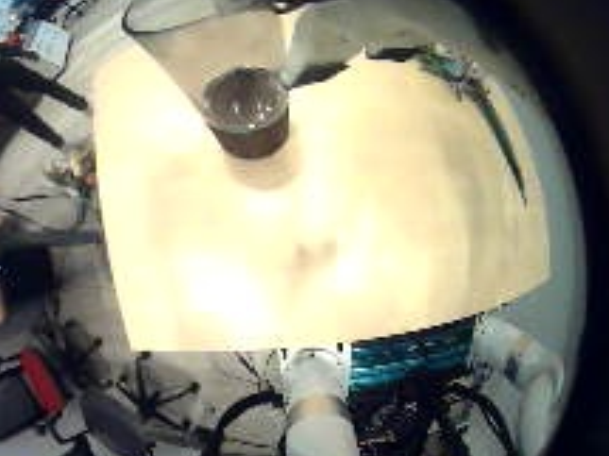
Along the viewing direction, how far away is point (298, 239), in meters?
Answer:
0.345
Ranking point (168, 261) and point (383, 397) by distance from the camera, which comes out farther?
Answer:
point (383, 397)
Quick check: how far is point (298, 239) from point (162, 363), in meters?
Answer:
1.365
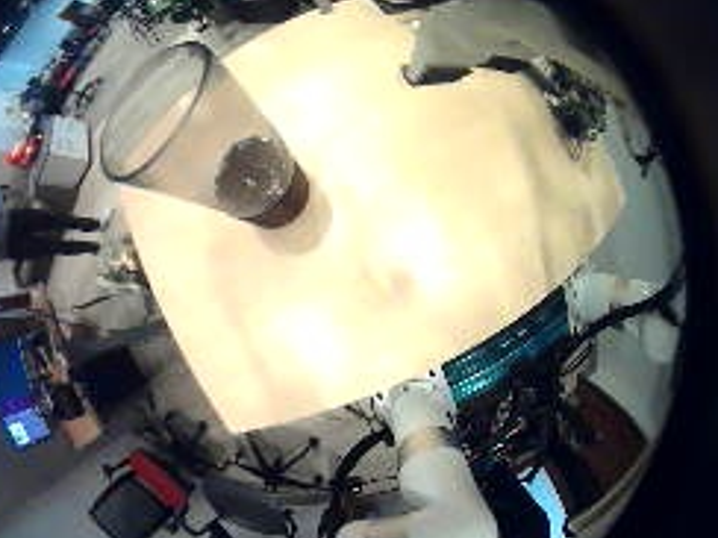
Along the viewing direction, how far away is point (307, 148), in meters?
Answer:
0.338
Ranking point (133, 304) and point (328, 269) by distance from the camera, which comes out farther?
Answer:
point (133, 304)
Quick check: how far is point (422, 380) from point (328, 269), in meters?
Answer:
0.267
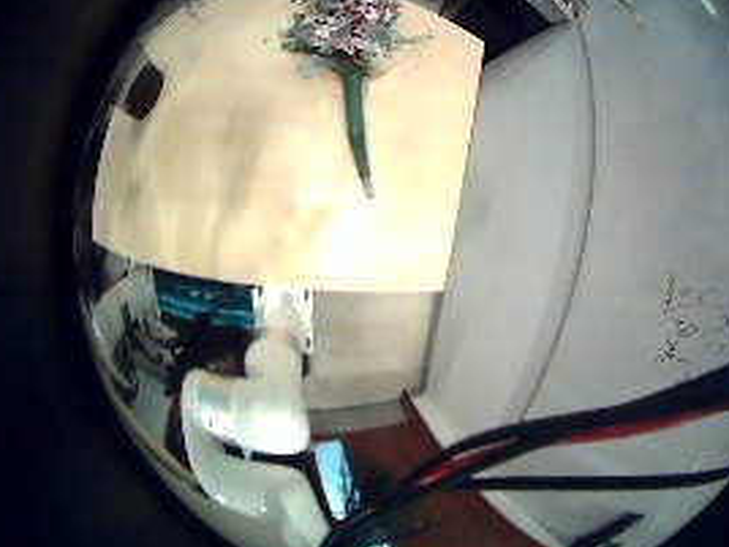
Along the viewing direction, how far away is point (515, 311), in meters?
Answer:
0.715
Ranking point (591, 140) and point (482, 107) by distance from the camera, which comes out farther?
Answer:
point (482, 107)
Quick check: how far is point (436, 107) from point (482, 107), in meters?
Answer:
0.975
